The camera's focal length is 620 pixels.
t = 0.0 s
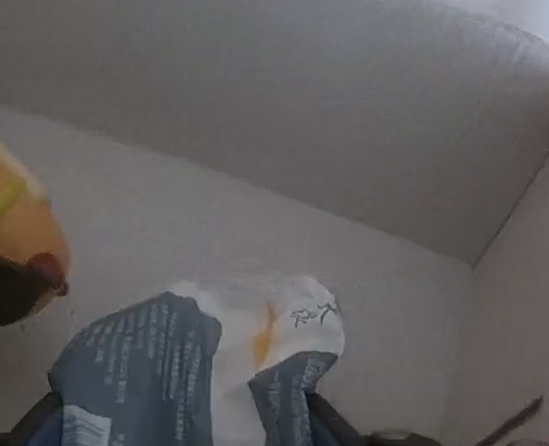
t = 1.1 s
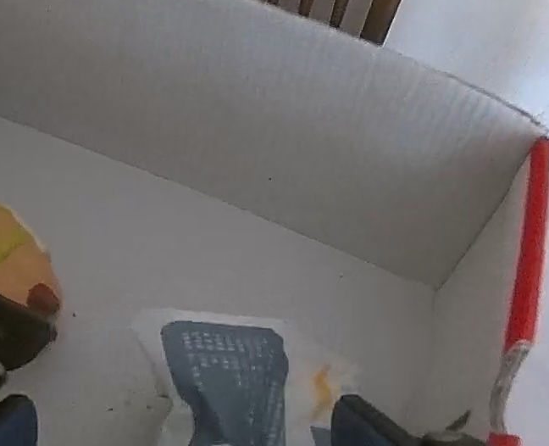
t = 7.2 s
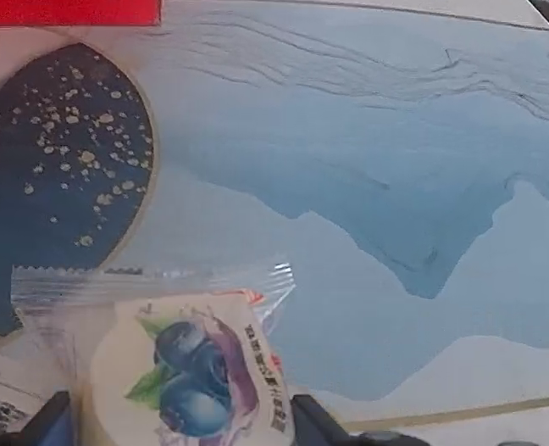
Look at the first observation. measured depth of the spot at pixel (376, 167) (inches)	9.5
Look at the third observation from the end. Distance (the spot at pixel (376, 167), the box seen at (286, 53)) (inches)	2.2
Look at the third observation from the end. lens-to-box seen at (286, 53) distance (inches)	8.5
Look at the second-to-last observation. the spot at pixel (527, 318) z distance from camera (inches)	6.5
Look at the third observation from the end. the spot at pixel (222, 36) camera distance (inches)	8.6
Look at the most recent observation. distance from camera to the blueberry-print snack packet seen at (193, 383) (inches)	5.0
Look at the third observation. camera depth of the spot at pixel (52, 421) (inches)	4.4
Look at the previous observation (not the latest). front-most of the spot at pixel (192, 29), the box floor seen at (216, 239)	spot at pixel (192, 29)
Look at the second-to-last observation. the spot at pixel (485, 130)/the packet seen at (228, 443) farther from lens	spot at pixel (485, 130)
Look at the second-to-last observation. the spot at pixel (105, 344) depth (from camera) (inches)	9.6
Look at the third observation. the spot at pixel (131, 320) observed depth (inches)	5.4
